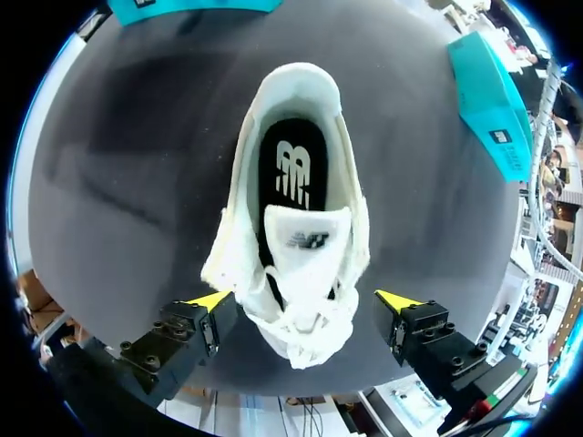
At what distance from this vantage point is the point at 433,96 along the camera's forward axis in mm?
236

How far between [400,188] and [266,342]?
28.2 centimetres

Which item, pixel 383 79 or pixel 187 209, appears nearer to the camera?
pixel 187 209

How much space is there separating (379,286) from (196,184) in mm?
272

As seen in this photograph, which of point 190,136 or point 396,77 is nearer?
point 190,136

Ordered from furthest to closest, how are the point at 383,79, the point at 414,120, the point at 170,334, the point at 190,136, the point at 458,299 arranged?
the point at 458,299, the point at 414,120, the point at 383,79, the point at 190,136, the point at 170,334

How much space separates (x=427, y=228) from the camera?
26.3 centimetres

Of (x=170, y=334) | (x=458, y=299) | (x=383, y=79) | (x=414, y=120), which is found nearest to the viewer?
(x=170, y=334)

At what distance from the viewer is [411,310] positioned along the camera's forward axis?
0.07 m

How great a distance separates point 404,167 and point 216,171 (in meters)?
0.24

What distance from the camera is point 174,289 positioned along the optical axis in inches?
7.37

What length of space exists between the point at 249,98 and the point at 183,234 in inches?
6.69

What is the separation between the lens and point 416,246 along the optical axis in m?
0.26

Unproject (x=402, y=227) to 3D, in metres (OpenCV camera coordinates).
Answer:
(0.139, 0.005, 0.248)

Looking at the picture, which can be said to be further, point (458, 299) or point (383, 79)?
point (458, 299)

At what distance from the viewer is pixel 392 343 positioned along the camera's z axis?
72 mm

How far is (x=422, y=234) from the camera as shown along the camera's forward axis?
0.26m

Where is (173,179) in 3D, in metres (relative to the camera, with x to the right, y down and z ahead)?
(-0.145, -0.049, 0.172)

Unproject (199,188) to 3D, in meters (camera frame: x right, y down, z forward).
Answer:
(-0.113, -0.038, 0.181)

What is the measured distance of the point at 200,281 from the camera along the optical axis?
195 millimetres

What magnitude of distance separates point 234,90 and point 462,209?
428 mm

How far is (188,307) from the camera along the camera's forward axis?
72mm

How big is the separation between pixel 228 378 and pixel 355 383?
0.843 ft
